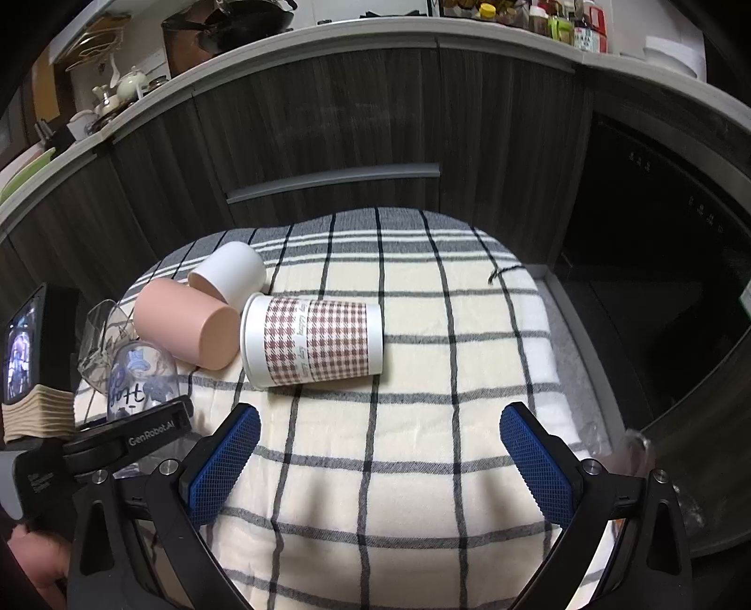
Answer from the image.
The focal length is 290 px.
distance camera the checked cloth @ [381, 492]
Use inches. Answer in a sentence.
From where the picture was taken, the checked cloth @ [381, 492] is about 6.4 in away.

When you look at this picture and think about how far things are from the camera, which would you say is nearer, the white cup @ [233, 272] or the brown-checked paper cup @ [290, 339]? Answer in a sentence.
In the depth comparison of the white cup @ [233, 272] and the brown-checked paper cup @ [290, 339], the closer one is the brown-checked paper cup.

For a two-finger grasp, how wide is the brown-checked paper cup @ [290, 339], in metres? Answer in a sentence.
For the brown-checked paper cup @ [290, 339], the width is 0.056 m.

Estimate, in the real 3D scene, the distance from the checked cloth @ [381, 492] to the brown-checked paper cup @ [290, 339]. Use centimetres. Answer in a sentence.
From the checked cloth @ [381, 492] to the brown-checked paper cup @ [290, 339] it is 11.6 cm.

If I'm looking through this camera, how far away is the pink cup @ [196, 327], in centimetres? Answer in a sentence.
From where the picture was taken, the pink cup @ [196, 327] is about 19.8 cm away.

